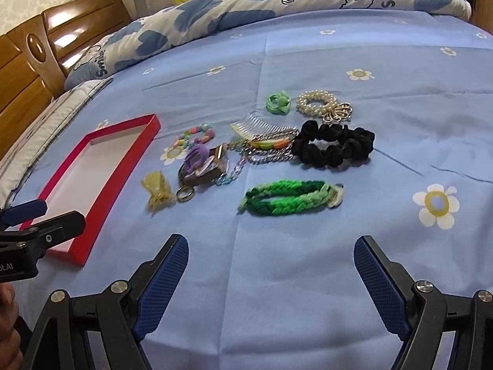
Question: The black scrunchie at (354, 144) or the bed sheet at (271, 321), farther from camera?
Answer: the black scrunchie

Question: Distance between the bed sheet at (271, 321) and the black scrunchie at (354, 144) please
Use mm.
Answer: ~176 mm

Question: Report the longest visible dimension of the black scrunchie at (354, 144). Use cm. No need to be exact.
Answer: ~8 cm

